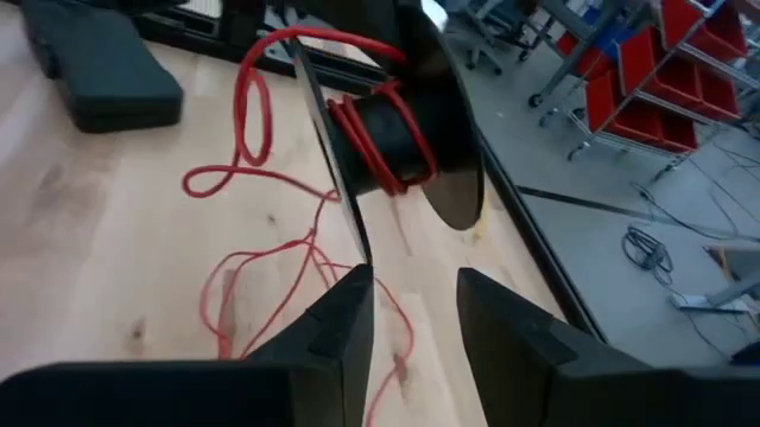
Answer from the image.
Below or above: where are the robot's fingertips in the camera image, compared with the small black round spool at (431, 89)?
Below

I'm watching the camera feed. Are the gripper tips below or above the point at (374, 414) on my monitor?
Above

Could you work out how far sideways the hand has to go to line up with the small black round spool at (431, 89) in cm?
Right 0.2 cm

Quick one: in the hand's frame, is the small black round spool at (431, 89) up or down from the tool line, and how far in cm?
Up 5.2 cm

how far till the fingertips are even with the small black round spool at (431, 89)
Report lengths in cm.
About 0.5 cm

